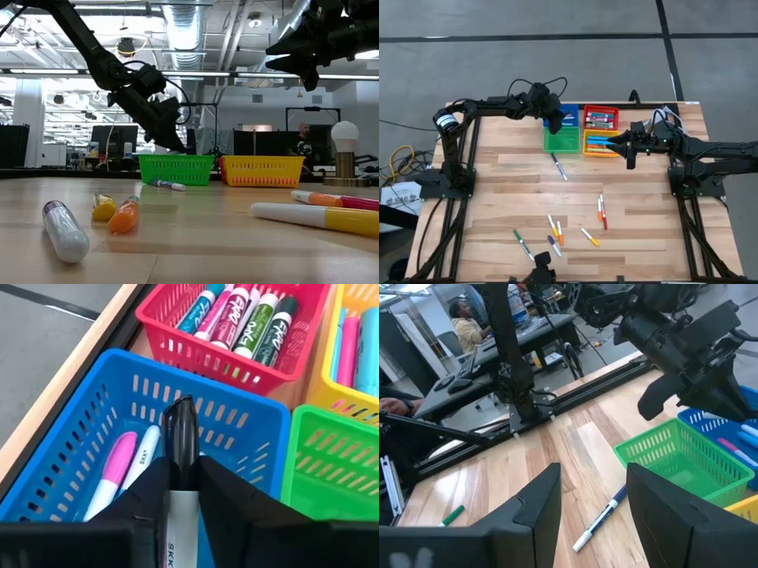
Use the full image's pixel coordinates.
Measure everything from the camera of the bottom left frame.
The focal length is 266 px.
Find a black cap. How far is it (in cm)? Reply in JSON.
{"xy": [180, 433], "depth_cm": 10.2}
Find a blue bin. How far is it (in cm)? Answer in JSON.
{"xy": [87, 429], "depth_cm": 15.5}
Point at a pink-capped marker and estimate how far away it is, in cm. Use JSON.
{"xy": [112, 470], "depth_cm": 16.7}
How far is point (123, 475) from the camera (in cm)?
17.0
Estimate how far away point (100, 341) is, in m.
0.214
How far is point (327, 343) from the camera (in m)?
0.170
